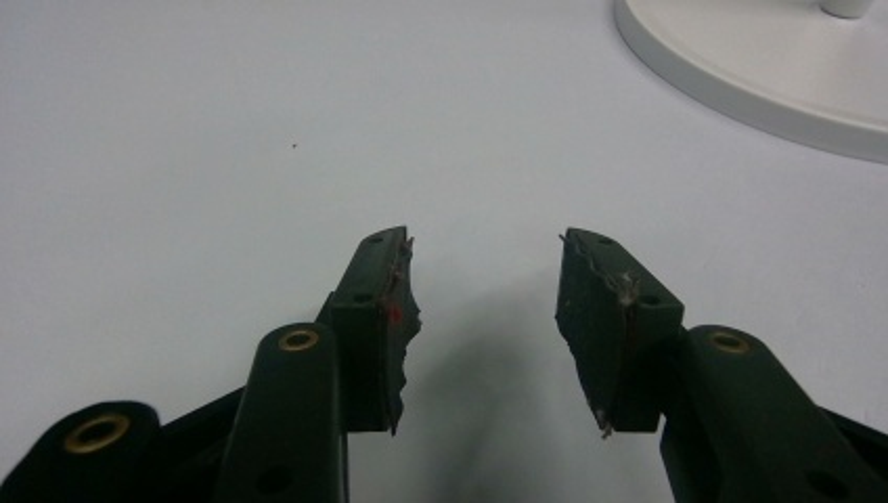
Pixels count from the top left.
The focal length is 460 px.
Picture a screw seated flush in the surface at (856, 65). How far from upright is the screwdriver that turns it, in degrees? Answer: 1
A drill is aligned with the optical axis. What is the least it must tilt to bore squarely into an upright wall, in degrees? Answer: 53
